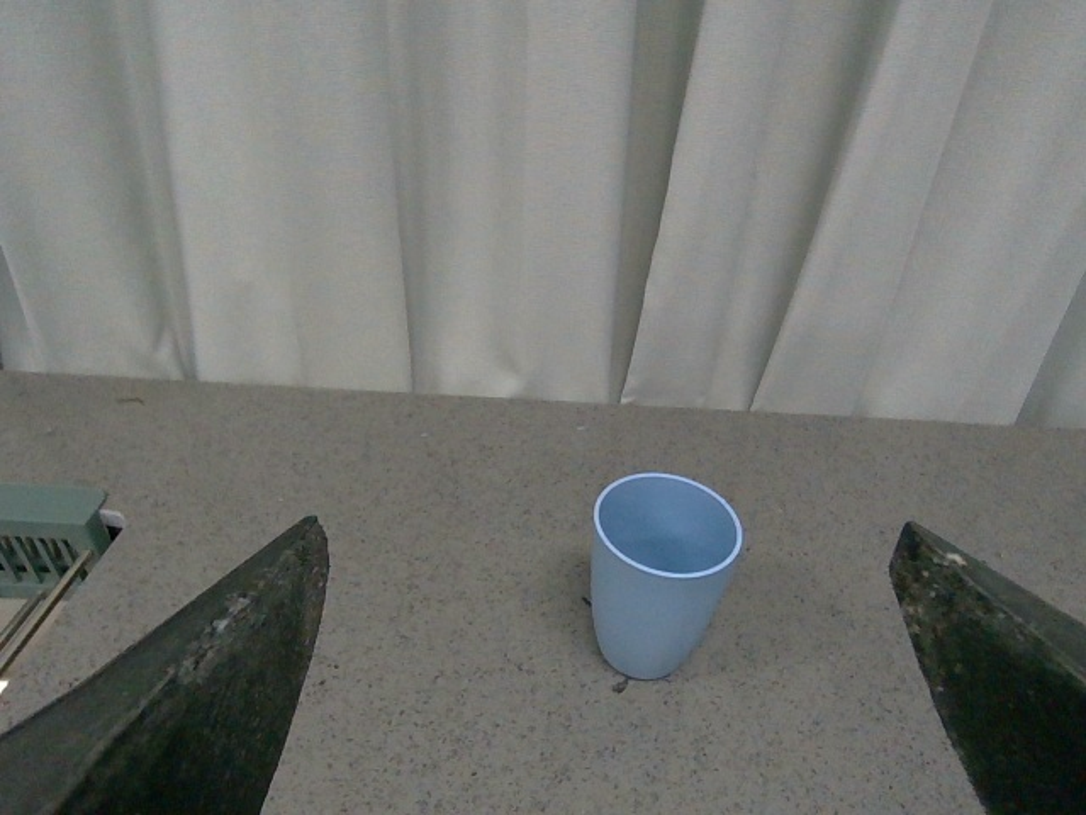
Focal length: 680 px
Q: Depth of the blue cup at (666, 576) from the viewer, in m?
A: 0.324 m
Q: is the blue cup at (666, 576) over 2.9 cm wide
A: yes
